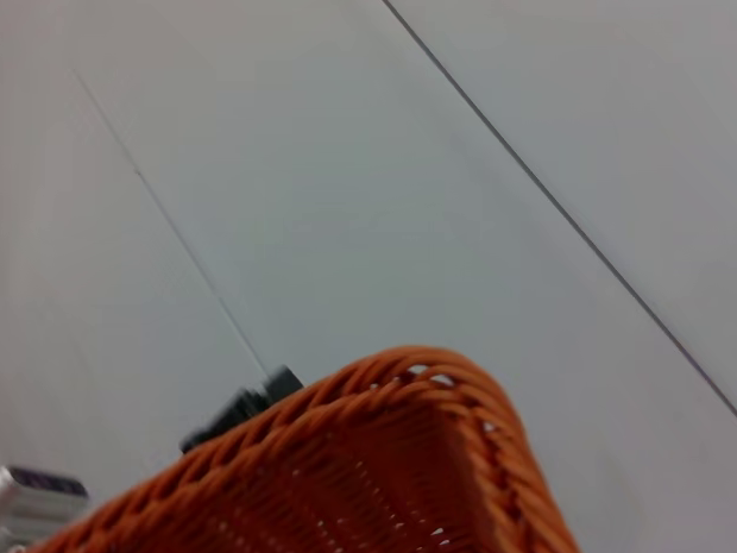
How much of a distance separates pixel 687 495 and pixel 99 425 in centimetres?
48.1

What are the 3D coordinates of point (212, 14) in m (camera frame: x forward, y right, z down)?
(0.608, -0.130, -0.218)

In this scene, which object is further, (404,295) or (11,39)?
(11,39)

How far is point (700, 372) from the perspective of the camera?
0.42m

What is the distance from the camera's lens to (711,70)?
42.6 cm

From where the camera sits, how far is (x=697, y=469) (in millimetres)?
417

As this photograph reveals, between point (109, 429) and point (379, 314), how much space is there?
0.937ft

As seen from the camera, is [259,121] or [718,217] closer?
[718,217]

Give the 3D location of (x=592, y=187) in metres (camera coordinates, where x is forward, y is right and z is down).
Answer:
(0.453, 0.141, -0.056)

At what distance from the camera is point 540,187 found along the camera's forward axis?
46.7 cm

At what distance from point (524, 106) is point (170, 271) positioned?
1.061 ft

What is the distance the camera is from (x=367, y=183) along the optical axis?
52.8 centimetres

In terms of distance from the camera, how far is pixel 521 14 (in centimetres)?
48.3

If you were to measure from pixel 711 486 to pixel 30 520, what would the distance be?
0.37 metres

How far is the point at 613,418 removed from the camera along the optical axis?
0.44 m

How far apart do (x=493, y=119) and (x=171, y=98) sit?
0.29 meters

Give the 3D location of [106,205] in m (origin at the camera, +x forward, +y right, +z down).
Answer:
(0.656, -0.236, -0.064)

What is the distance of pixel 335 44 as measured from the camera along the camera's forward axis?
0.55 m

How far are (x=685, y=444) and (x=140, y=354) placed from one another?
43.4 cm

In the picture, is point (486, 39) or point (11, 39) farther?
point (11, 39)

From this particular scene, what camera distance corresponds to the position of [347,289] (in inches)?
20.93
